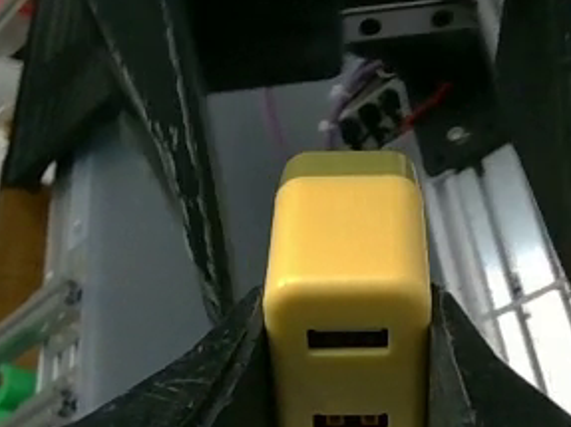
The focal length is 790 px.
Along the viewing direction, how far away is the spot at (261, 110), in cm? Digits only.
71.1
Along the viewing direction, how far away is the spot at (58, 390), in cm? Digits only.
78.2
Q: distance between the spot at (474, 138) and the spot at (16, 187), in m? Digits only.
0.735
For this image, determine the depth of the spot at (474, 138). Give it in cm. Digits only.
50.4
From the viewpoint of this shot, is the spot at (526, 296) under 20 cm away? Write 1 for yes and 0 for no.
0
